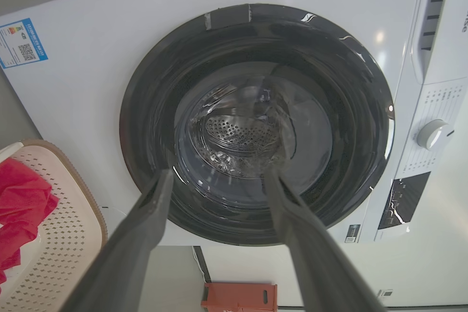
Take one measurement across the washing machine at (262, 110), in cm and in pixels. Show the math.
True size ≈ 81.0 cm
Edges: (26, 110), (457, 110)
Size in pixels = 457 − 26 = 431 px
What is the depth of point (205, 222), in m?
0.525
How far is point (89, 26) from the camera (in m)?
0.353
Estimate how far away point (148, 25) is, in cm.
34.9
